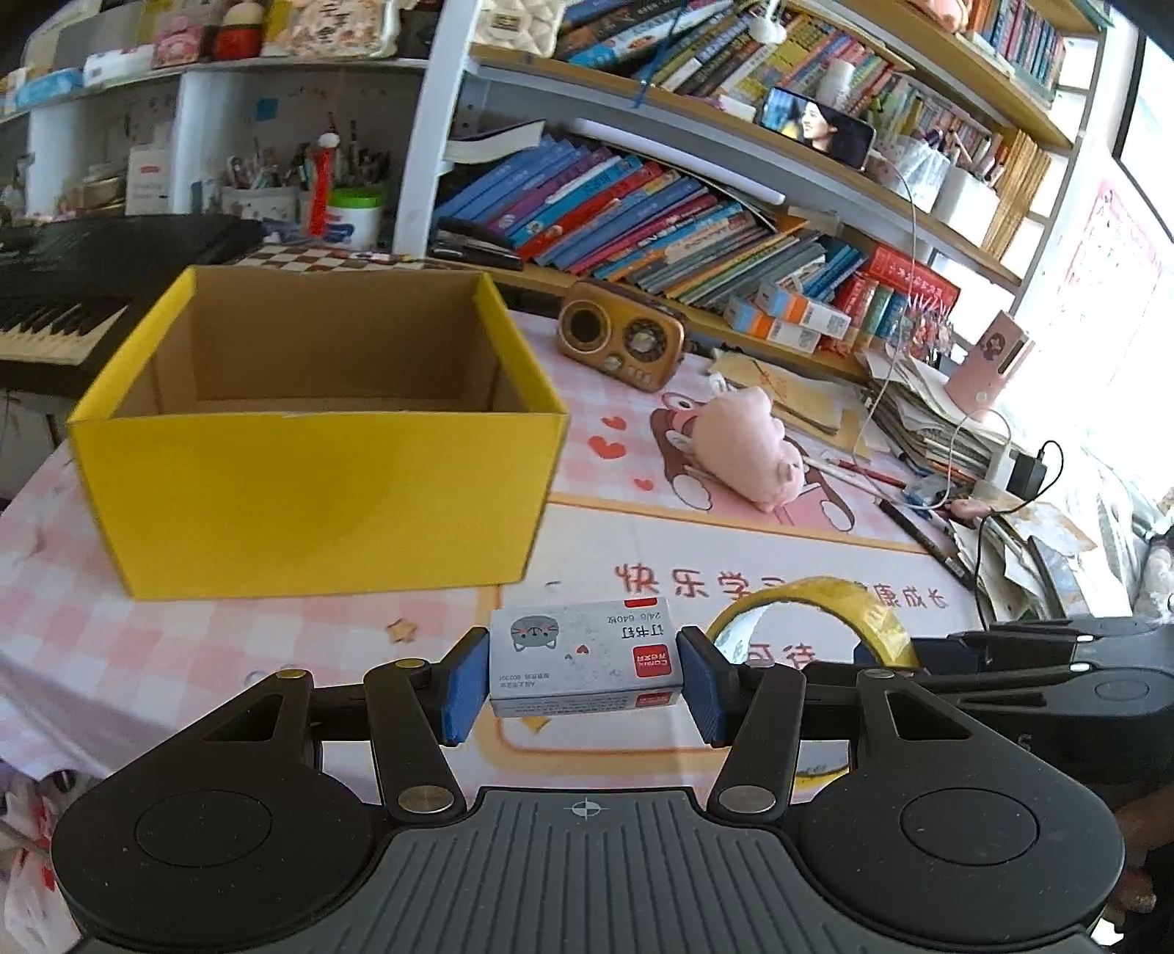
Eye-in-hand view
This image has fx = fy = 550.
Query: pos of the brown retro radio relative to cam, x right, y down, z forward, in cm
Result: (3.5, -17.9, 55.0)
